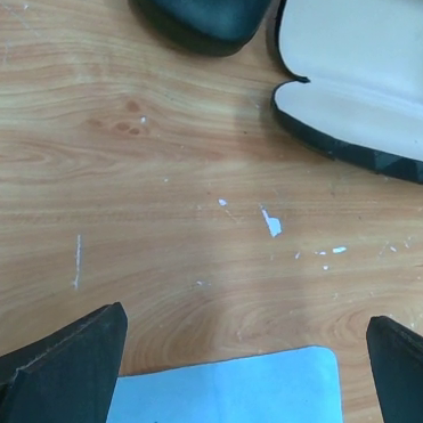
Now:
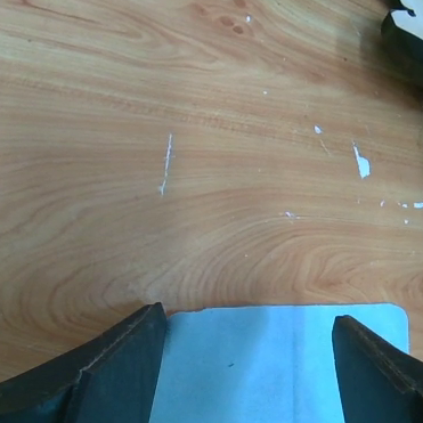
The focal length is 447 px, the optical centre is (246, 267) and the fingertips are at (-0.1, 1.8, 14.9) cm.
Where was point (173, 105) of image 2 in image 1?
[79, 209]
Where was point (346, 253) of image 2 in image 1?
[262, 308]
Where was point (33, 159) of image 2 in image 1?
out of view
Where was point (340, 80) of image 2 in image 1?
[241, 153]
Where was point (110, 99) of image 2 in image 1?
[21, 217]
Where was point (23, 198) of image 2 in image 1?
out of view
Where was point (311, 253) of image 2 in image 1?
[227, 313]
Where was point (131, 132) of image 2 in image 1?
[43, 240]
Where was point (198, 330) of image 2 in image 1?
[120, 396]
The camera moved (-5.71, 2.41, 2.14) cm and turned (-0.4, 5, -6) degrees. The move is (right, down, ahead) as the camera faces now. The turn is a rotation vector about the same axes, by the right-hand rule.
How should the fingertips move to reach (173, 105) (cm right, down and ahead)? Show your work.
Same point in image 1: (79, 209)
Lens distortion: small
Without the rotation = (79, 209) rotated by (0.4, -5, 6) degrees = (40, 184)
Parallax in x = 40 - 173 = -133 px
Pixels from centre = 40 - 246 = -206 px
Depth = (focal length × move right - pixels from centre × move ahead) / parallax = (447 × (-5.71) - (-206) × 2.14) / (-133) = (-2552.37 - (-440.84)) / (-133) = -2111.53 / (-133) = 15.9 cm
Right of the camera = (x - centre x) × depth / focal length = (173 - 246) × 15.9 / 447 = -2.6 cm
Down from the camera = (y - centre y) × depth / focal length = (105 - 267) × 15.9 / 447 = -5.8 cm
Offset = (right, down, depth) - fingertips = (-2.6, -5.8, 15.9) - (-0.1, 1.8, 14.9) = (-2.5, -7.6, 1.0) cm
Between the fingers? no
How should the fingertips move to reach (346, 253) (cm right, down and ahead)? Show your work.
Same point in image 1: (262, 308)
Lens distortion: small
Without the rotation = (262, 308) rotated by (0.4, -5, 6) degrees = (219, 304)
Parallax in x = 219 - 346 = -127 px
Pixels from centre = 219 - 246 = -27 px
Depth = (focal length × move right - pixels from centre × move ahead) / parallax = (447 × (-5.71) - (-27) × 2.14) / (-127) = (-2552.37 - (-57.78)) / (-127) = -2494.59 / (-127) = 19.6 cm
Right of the camera = (x - centre x) × depth / focal length = (346 - 246) × 19.6 / 447 = 4.4 cm
Down from the camera = (y - centre y) × depth / focal length = (253 - 267) × 19.6 / 447 = -0.6 cm
Offset = (right, down, depth) - fingertips = (4.4, -0.6, 19.6) - (-0.1, 1.8, 14.9) = (4.5, -2.4, 4.7) cm
Between the fingers? no
